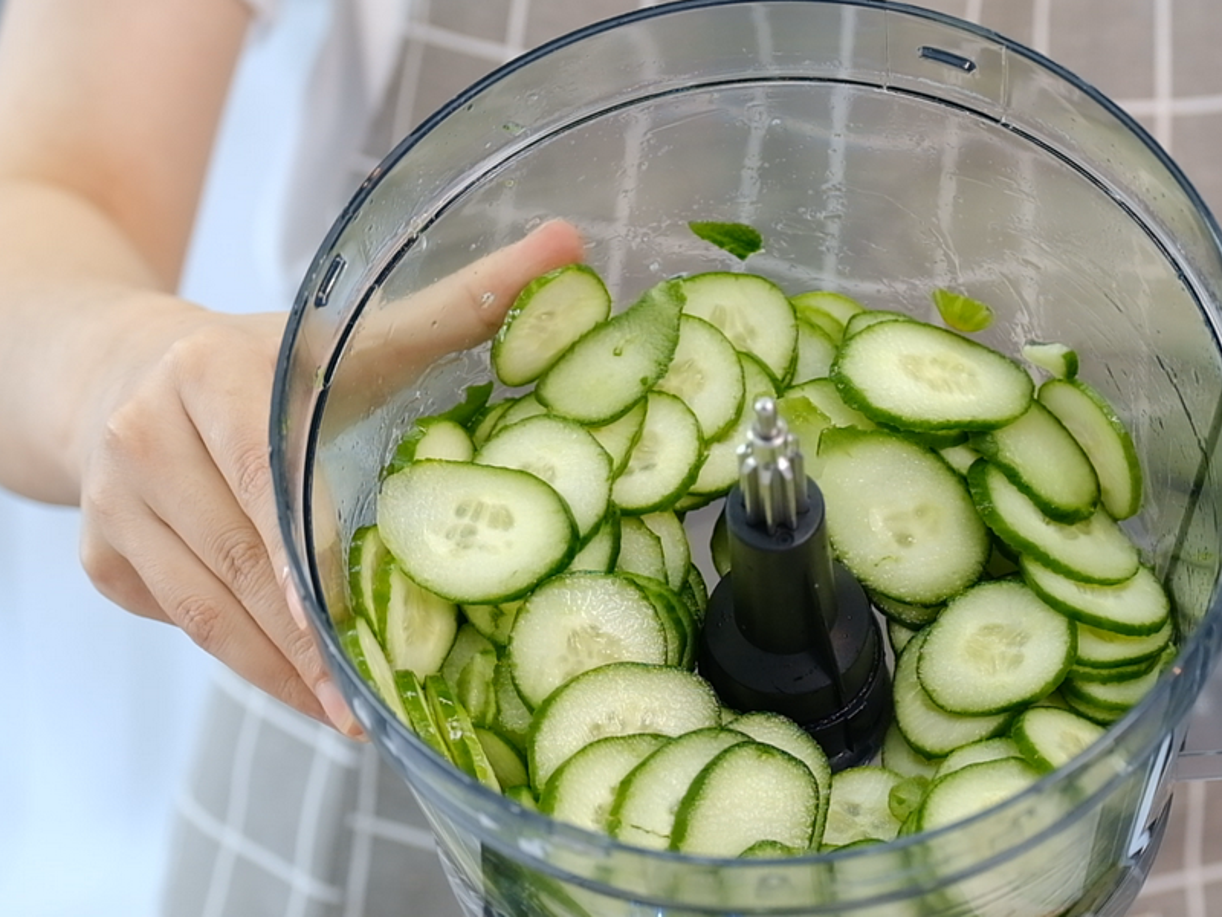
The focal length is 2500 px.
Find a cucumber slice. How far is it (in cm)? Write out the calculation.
Position in the image: (927, 379)
Edges: (834, 362), (1031, 396)
Span in the image = sqrt((1031 - 834)^2 + (396 - 362)^2) = 200 px
Physical span: about 4.4 cm
Distance = focal length * physical span / span in the image = 2500 * 4.4 / 200 = 55.0 cm
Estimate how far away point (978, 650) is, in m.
0.52
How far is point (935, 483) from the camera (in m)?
0.55
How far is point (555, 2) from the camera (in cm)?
77.4
